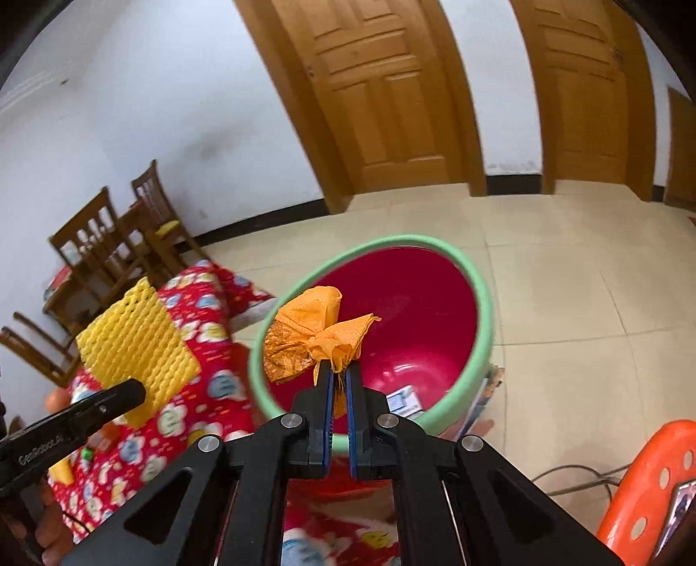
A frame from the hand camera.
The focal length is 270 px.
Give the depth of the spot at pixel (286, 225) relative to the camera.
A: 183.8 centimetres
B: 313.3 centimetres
A: 183.8 centimetres
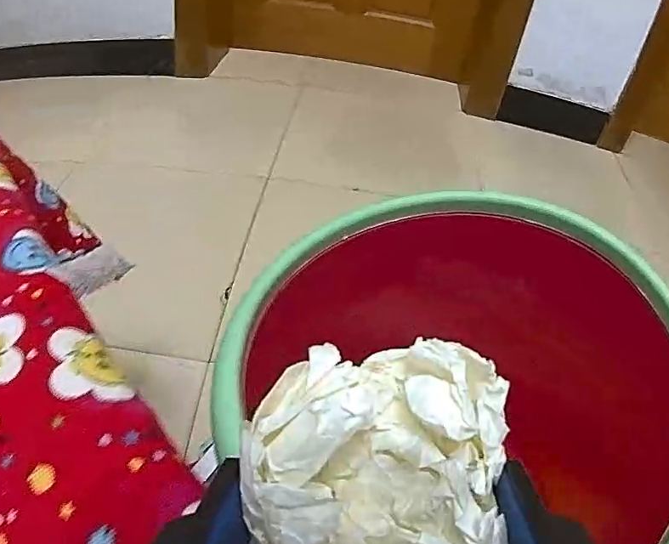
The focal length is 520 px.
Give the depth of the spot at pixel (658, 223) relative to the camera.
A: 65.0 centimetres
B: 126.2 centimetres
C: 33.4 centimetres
B: 126.2 centimetres
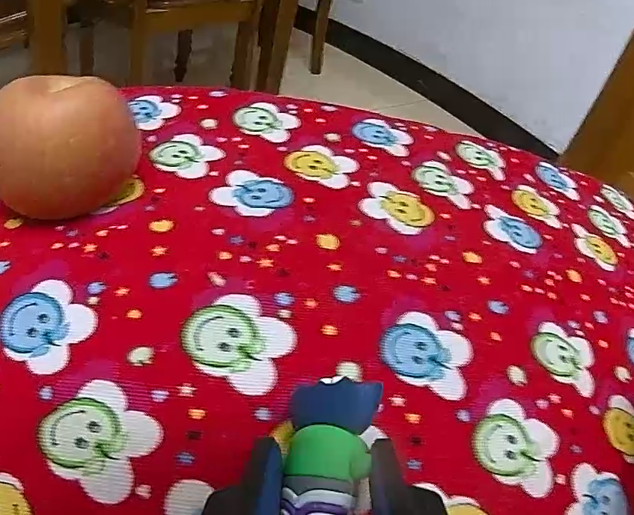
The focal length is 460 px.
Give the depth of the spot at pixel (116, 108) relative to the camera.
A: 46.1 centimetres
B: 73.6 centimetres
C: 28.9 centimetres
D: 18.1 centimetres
D: 18.1 centimetres
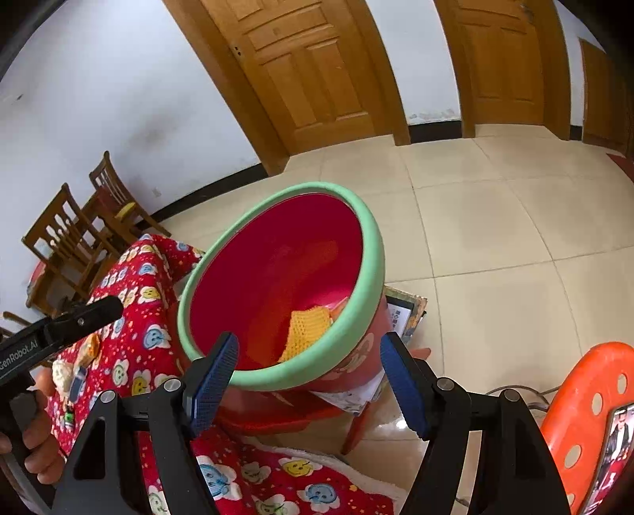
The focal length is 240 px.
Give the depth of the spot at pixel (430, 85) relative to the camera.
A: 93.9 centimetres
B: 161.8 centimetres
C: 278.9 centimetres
A: 93.9 centimetres
